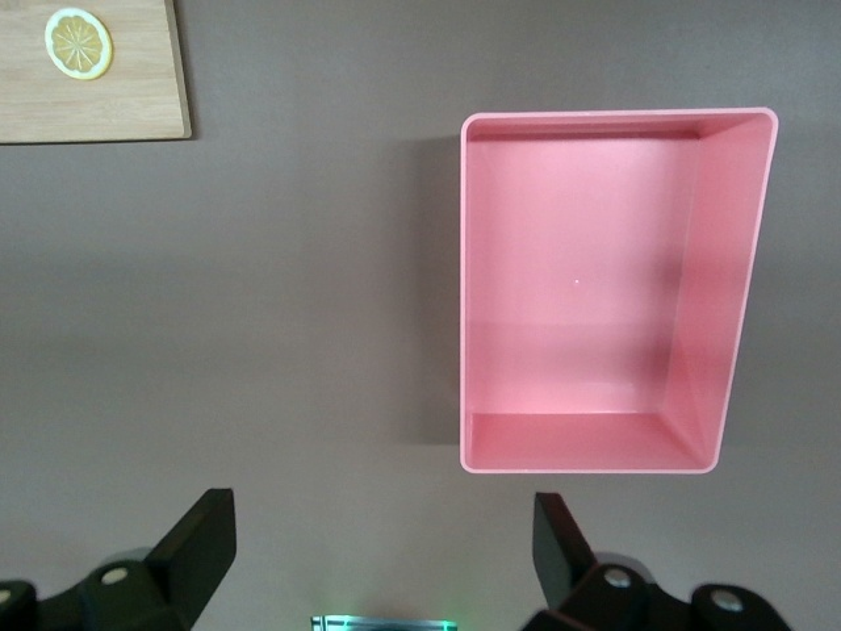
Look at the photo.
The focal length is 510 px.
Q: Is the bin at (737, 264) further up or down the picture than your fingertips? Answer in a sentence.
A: In the picture, the bin at (737, 264) appears further up.
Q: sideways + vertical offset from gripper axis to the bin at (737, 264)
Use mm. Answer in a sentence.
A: The alignment correction needed for the bin at (737, 264) in gripper coordinates is 280mm to the right and 73mm up.
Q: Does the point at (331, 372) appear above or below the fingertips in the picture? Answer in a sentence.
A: The point at (331, 372) appears above the fingertips in the picture.
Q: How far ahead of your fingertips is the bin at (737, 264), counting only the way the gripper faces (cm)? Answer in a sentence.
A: The approach-axis offset between the TCP and the bin at (737, 264) is 27.2cm.
